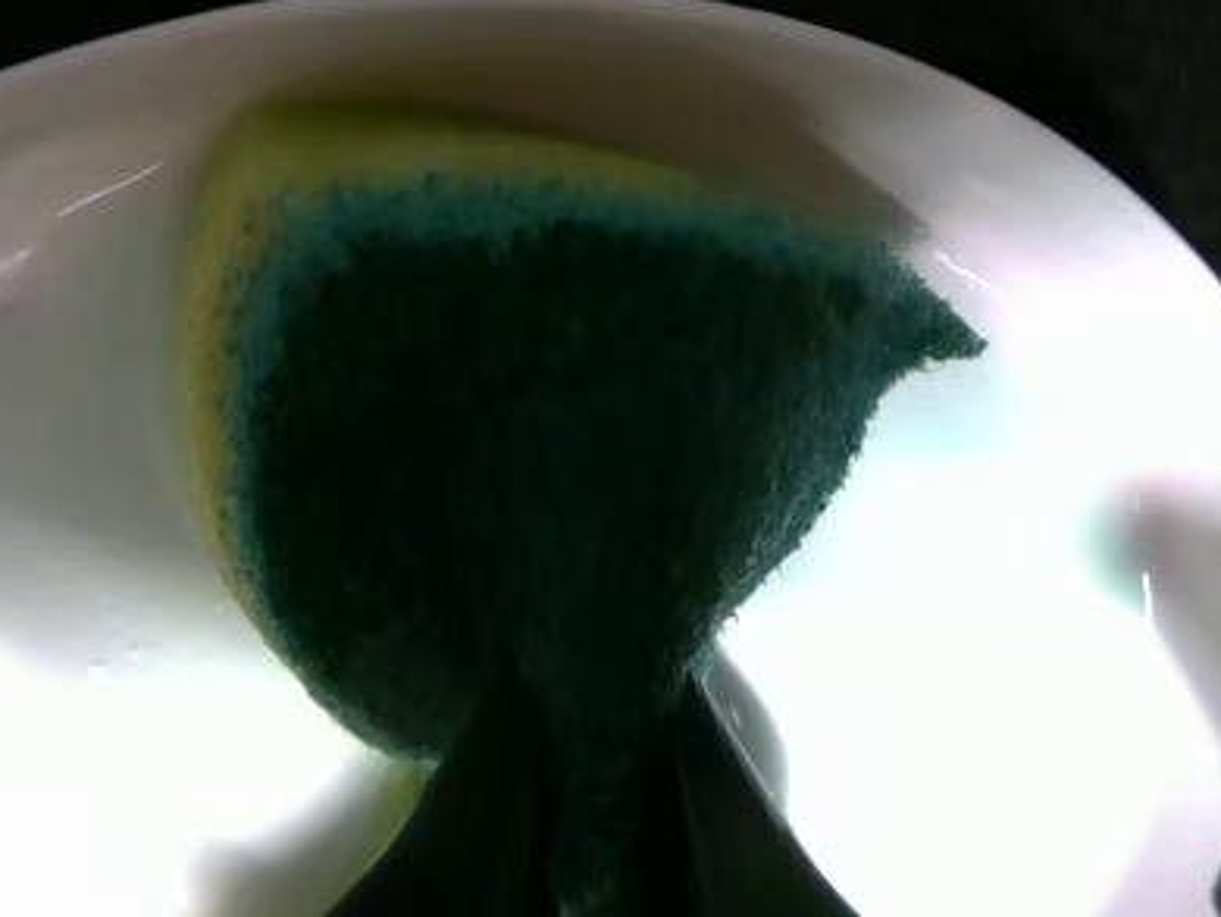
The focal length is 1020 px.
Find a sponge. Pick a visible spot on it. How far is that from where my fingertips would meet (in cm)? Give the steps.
Where the fingertips would meet: pixel (585, 715), depth ≈ 9.5 cm
Sponge: pixel (543, 358), depth ≈ 9.2 cm
Ahead = object depth − fingertip depth = 9.2 − 9.5 = -0.3 cm
Right of the fingertips ≈ -0.4 cm
Down from the fingertips ≈ -3.3 cm
Straight-line distance = √(ahead² + right² + down²) = √((-0.3)² + (-0.4)² + (-3.3)²) = 3.3 cm
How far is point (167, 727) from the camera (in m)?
0.11
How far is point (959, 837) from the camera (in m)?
0.14
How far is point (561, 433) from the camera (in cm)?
9.1
